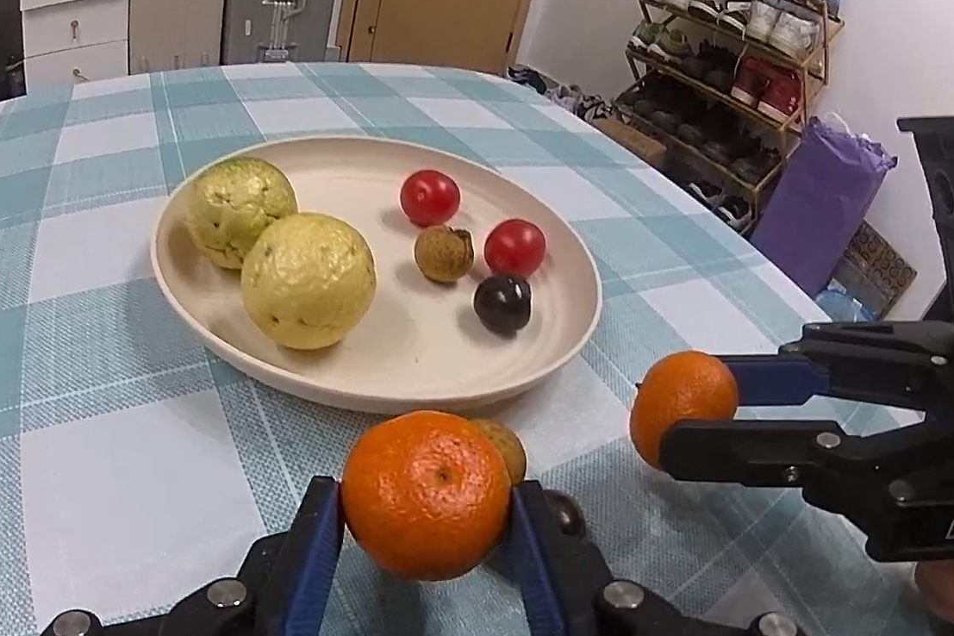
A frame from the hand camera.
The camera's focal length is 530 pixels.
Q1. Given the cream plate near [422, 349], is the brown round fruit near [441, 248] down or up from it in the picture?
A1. Up.

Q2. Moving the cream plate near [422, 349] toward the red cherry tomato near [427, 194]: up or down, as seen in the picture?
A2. Up.

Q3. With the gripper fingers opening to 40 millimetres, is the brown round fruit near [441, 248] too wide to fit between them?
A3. No.

